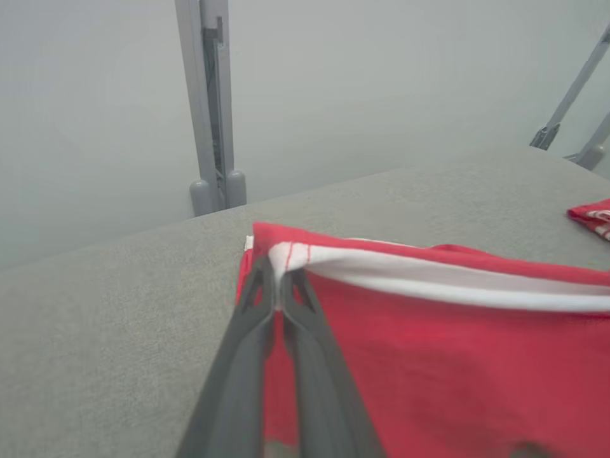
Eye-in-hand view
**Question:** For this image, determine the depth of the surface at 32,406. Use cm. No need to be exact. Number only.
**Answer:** 18

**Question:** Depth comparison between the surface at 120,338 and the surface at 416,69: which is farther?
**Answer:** surface at 416,69

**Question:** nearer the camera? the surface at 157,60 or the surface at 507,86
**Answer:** surface at 157,60

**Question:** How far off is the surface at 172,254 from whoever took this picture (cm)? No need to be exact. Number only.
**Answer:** 29

